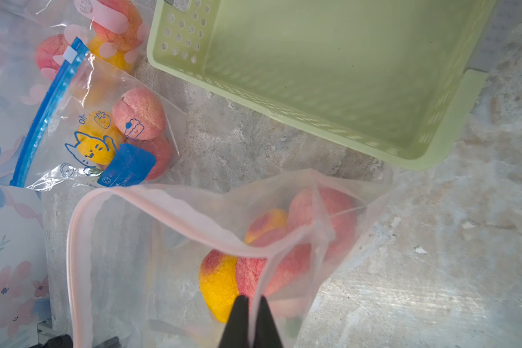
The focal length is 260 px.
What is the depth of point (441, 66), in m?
0.240
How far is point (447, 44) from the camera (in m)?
0.237
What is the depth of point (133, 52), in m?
0.392
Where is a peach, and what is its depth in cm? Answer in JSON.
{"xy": [139, 119], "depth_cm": 32.0}
